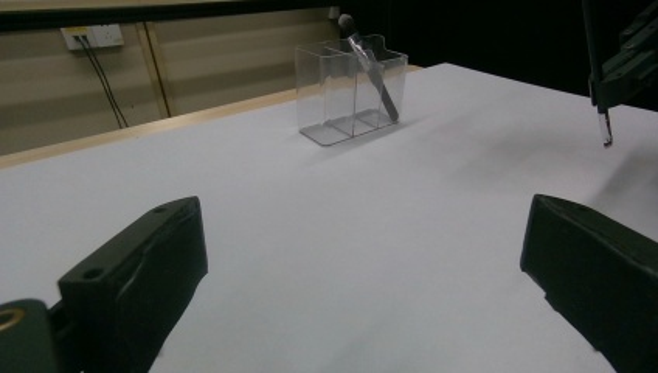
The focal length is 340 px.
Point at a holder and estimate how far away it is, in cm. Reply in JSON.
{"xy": [349, 89], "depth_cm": 36.7}
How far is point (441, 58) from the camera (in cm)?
124.6
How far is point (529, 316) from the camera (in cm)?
20.3
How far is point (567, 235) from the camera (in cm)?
7.7
